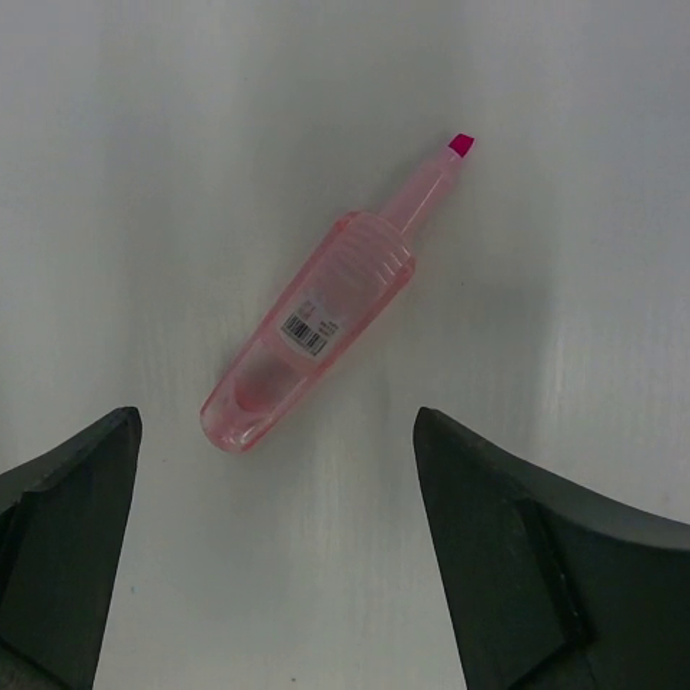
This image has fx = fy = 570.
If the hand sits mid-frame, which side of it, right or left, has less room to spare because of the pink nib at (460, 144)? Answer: right
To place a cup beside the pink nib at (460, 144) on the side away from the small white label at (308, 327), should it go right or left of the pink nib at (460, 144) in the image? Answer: right
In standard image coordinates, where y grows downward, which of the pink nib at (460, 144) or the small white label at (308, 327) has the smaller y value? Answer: the pink nib
